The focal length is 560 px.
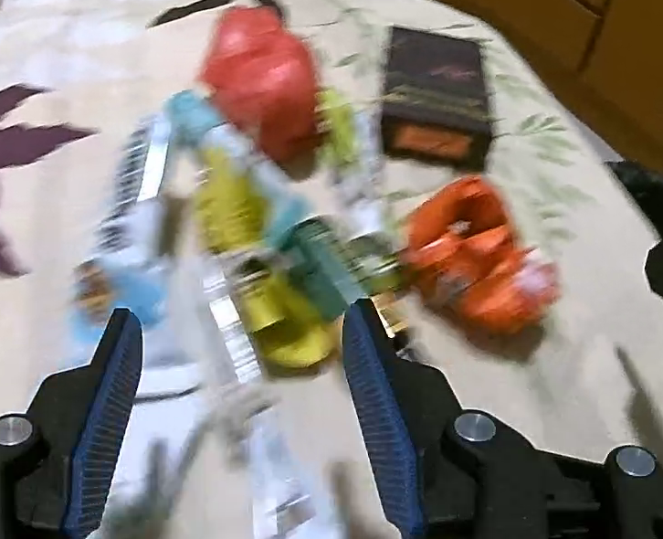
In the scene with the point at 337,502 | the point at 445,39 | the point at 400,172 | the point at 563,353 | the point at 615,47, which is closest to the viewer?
the point at 337,502

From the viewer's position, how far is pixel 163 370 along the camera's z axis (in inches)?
6.44

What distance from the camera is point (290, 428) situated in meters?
0.167

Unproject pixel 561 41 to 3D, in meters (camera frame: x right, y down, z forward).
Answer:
(0.625, -0.565, 1.301)

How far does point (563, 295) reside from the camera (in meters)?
0.214

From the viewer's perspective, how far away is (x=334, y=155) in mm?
228

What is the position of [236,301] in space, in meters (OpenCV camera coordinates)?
(-0.029, 0.010, 0.173)

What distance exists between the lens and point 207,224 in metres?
0.187

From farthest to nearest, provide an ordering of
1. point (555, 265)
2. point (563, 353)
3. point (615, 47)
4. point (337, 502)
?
point (615, 47), point (555, 265), point (563, 353), point (337, 502)

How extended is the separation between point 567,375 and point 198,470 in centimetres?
13.1

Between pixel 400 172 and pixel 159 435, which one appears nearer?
pixel 159 435

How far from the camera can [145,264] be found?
0.554 ft

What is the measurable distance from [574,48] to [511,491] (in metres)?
1.471

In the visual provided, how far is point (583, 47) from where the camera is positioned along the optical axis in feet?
4.103

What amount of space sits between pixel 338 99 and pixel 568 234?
0.119 meters

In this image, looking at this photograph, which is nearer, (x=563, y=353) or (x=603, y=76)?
(x=563, y=353)

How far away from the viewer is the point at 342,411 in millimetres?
173

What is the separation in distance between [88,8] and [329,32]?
16.2 centimetres

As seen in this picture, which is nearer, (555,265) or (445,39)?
(555,265)

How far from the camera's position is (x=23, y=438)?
7.2 cm

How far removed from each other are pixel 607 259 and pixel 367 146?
0.392 feet

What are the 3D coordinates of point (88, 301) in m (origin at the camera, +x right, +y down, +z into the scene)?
(-0.077, 0.012, 0.167)

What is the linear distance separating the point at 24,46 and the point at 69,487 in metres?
0.287
